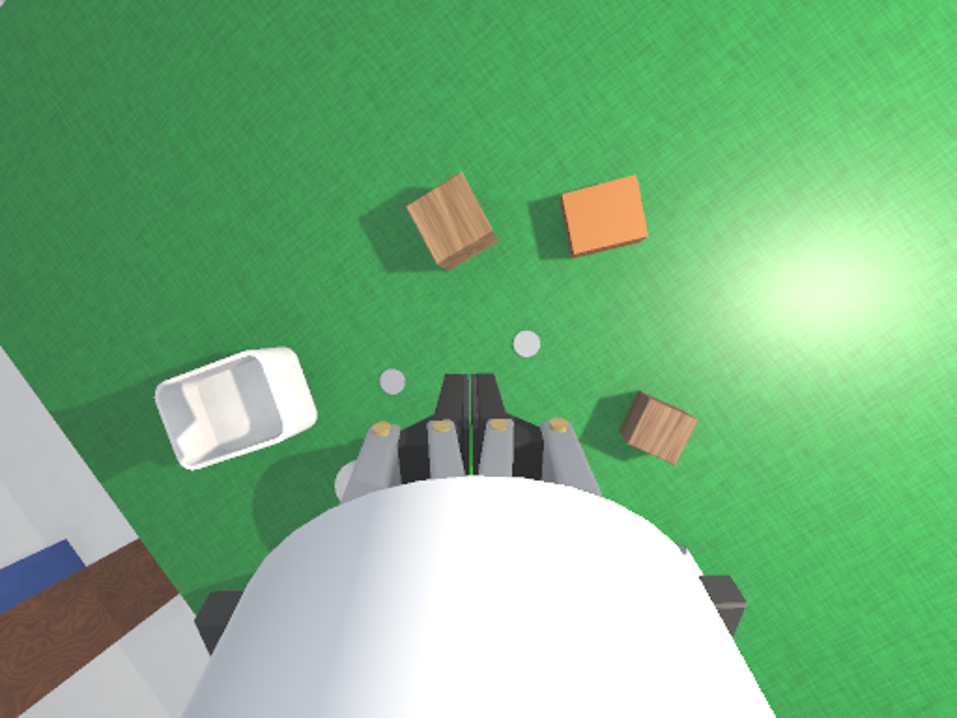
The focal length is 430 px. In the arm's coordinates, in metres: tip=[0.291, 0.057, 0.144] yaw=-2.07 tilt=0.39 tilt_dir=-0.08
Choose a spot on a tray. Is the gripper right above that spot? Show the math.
Tray: pixel (236, 406)
Spot straight below the gripper: (509, 354)
Offset right in the picture ≈ -0.235 m
Offset up in the picture ≈ -0.044 m
Picture right, in the arm's axes = (cos(yaw), sin(yaw)) = (cos(-2.07), sin(-2.07)) = (-0.479, -0.878)
Picture up, in the arm's axes = (-sin(yaw), cos(yaw)) = (0.878, -0.479)
Move = offset right × picture right + offset up × picture up = -0.235 × (-0.479, -0.878) + (-0.044) × (0.878, -0.479) = (0.074, 0.227) m
Goal = tip + move = (0.291, 0.057) + (0.074, 0.227) = (0.365, 0.284) m
Length of the move = √(0.074² + 0.227²) = 0.239 m
Lined up (within 0.02 m)? 0.239 ≥ 0.02, so no
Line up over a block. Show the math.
Block: pixel (451, 223)
Spot straight below the gripper: (509, 354)
Offset right in the picture ≈ -0.034 m
Offset up in the picture ≈ 0.092 m
Picture right, in the arm's axes = (cos(yaw), sin(yaw)) = (cos(-2.07), sin(-2.07)) = (-0.479, -0.878)
Picture up, in the arm's axes = (-sin(yaw), cos(yaw)) = (0.878, -0.479)
Move = offset right × picture right + offset up × picture up = -0.034 × (-0.479, -0.878) + 0.092 × (0.878, -0.479) = (0.097, -0.014) m
Goal = tip + move = (0.291, 0.057) + (0.097, -0.014) = (0.388, 0.043) m
Length of the move = √(0.097² + (-0.014)²) = 0.098 m
Lined up to begin with (within 0.02 m)? 0.098 ≥ 0.02, so no
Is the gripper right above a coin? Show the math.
Coin: pixel (526, 343)
Spot straight below the gripper: (509, 354)
Offset right in the picture ≈ 0.014 m
Offset up in the picture ≈ 0.009 m
Picture right, in the arm's axes = (cos(yaw), sin(yaw)) = (cos(-2.07), sin(-2.07)) = (-0.479, -0.878)
Picture up, in the arm's axes = (-sin(yaw), cos(yaw)) = (0.878, -0.479)
Move = offset right × picture right + offset up × picture up = 0.014 × (-0.479, -0.878) + 0.009 × (0.878, -0.479) = (0.001, -0.017) m
Goal = tip + move = (0.291, 0.057) + (0.001, -0.017) = (0.292, 0.040) m
Length of the move = √(0.001² + (-0.017)²) = 0.017 m
Lined up (within 0.02 m)? 0.017 < 0.02, so yes
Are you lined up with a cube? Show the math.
Cube: pixel (657, 427)
Spot straight below the gripper: (509, 354)
Offset right in the picture ≈ 0.102 m
Offset up in the picture ≈ -0.047 m
Picture right, in the arm's axes = (cos(yaw), sin(yaw)) = (cos(-2.07), sin(-2.07)) = (-0.479, -0.878)
Picture up, in the arm's axes = (-sin(yaw), cos(yaw)) = (0.878, -0.479)
Move = offset right × picture right + offset up × picture up = 0.102 × (-0.479, -0.878) + (-0.047) × (0.878, -0.479) = (-0.090, -0.067) m
Goal = tip + move = (0.291, 0.057) + (-0.090, -0.067) = (0.201, -0.010) m
Length of the move = √((-0.090)² + (-0.067)²) = 0.112 m
Lined up (within 0.02 m)? 0.112 ≥ 0.02, so no
